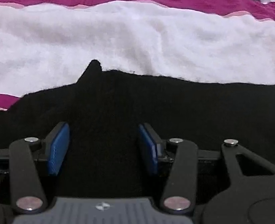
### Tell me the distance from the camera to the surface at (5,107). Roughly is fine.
Maybe 0.19 m.

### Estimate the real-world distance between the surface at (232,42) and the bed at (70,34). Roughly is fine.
Approximately 0.19 m.

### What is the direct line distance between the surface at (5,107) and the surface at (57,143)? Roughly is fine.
Roughly 0.10 m in a straight line.

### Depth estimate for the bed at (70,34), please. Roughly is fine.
Approximately 0.25 m.

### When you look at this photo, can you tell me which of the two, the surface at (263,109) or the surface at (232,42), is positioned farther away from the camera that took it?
The surface at (232,42), I'd say.

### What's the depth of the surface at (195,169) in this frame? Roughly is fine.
I'd say 0.09 m.

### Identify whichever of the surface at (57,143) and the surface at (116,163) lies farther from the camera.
That would be the surface at (116,163).

